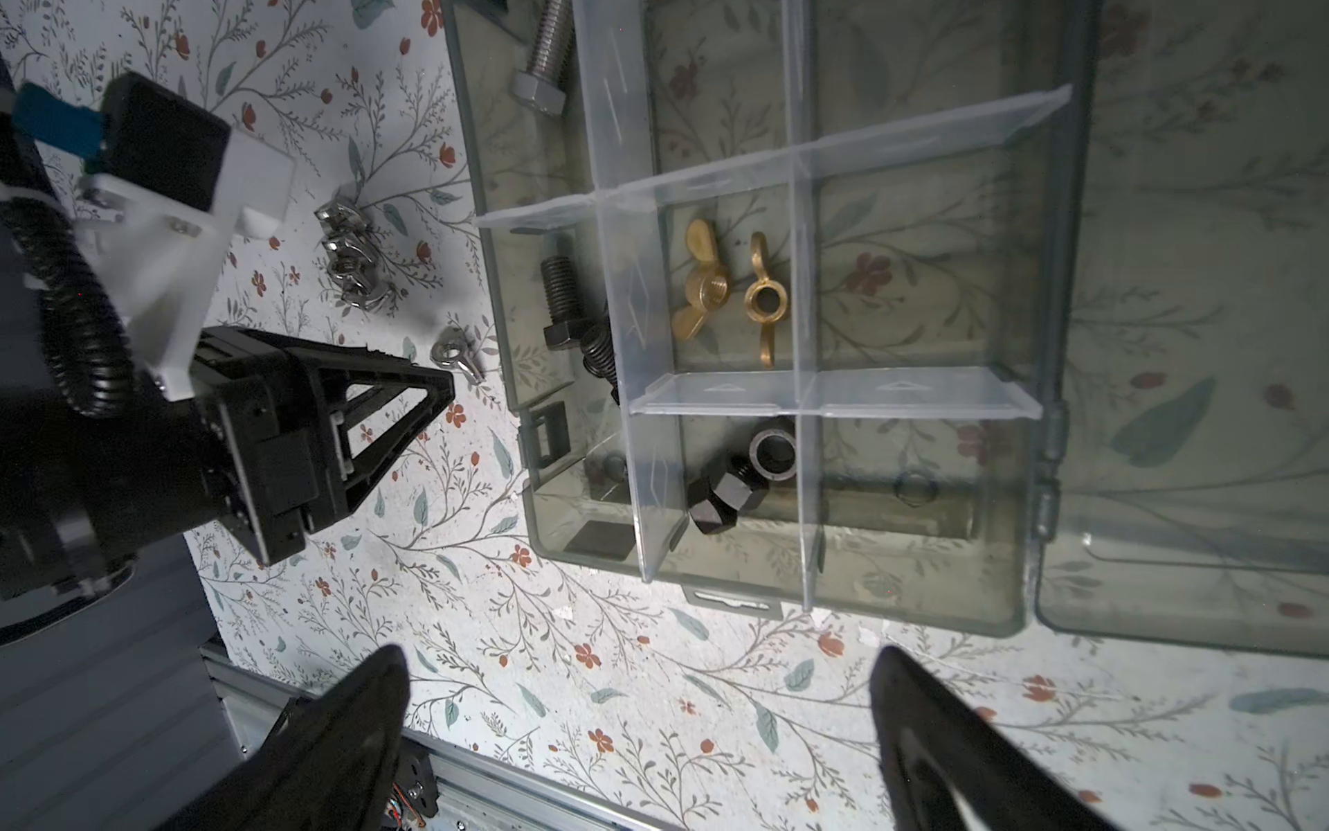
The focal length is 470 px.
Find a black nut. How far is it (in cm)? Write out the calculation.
Pixel: (713, 514)
Opposite edges: (689, 485), (726, 531)
Size in pixels = √((726 − 689)² + (531 − 485)²) = 59 px
Actual size ≈ 2.6 cm
Distance = focal length × actual size ÷ size in pixels = 470 × 2.6 ÷ 59 = 20.7 cm
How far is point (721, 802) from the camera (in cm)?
28.6
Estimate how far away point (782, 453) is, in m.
0.210
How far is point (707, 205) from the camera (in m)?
0.203
